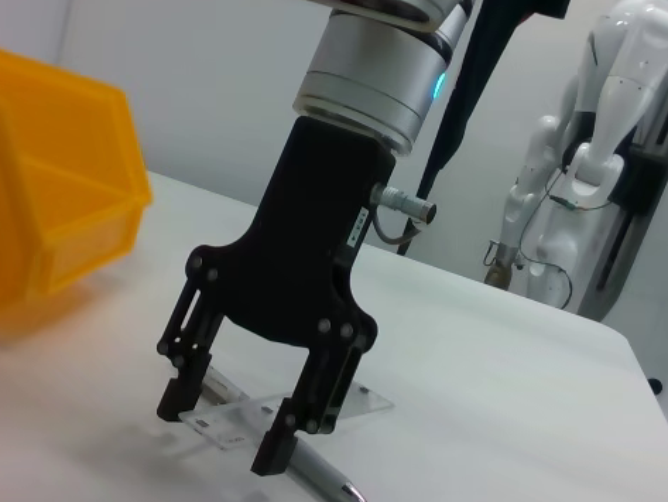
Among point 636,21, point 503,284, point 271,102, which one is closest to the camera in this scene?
point 271,102

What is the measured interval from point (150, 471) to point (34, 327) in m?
0.136

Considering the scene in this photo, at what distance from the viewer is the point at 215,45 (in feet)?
2.872

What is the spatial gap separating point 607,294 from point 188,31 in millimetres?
1428

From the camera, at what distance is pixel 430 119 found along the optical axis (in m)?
0.873

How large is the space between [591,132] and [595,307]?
1.328 ft

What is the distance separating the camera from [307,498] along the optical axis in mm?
380

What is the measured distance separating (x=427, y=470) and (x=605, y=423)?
0.617 ft

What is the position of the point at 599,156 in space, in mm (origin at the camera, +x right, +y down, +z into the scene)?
(551, -197, 1823)

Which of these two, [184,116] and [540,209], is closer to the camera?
[184,116]

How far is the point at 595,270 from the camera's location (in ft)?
6.639

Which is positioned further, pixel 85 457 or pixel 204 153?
pixel 204 153

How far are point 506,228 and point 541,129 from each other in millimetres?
290

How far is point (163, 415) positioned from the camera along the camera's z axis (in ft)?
1.233

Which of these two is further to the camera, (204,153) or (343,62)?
(204,153)

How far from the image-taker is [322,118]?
355mm

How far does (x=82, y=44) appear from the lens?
89.0 cm

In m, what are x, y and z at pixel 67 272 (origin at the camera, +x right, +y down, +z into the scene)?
(-0.141, 0.011, 0.449)

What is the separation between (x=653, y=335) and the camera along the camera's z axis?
6.647 ft

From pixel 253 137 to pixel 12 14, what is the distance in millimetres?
260

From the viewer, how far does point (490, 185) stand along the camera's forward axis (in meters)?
2.718

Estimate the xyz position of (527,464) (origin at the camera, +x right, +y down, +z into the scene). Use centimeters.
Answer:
(10.6, 11.7, 48.2)

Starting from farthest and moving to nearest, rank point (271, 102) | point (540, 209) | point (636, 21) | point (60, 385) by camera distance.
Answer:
point (540, 209) > point (636, 21) > point (271, 102) > point (60, 385)
